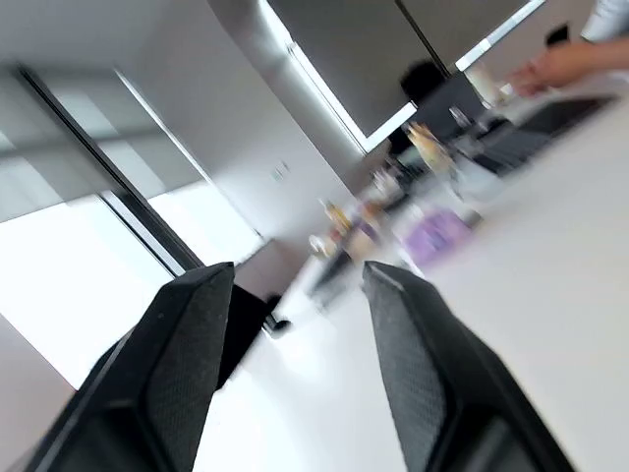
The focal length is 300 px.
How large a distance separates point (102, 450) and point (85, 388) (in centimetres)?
1.1

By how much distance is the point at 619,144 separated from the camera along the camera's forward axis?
0.44 metres

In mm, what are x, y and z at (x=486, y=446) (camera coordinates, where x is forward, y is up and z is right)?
(51, -33, 31)

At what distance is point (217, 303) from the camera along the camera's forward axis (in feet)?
0.29

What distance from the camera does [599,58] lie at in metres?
0.59

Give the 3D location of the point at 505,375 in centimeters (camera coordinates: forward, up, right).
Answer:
(5.5, -2.3, 3.7)

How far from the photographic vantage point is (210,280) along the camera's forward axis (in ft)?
0.27

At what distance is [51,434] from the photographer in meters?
0.05

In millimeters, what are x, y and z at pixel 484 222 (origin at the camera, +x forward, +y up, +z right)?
(548, 56, 325)

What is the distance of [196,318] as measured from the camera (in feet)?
0.24

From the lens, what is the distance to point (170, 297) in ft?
0.24

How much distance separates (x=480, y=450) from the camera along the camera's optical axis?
5.2 cm

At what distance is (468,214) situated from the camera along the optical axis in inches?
24.18
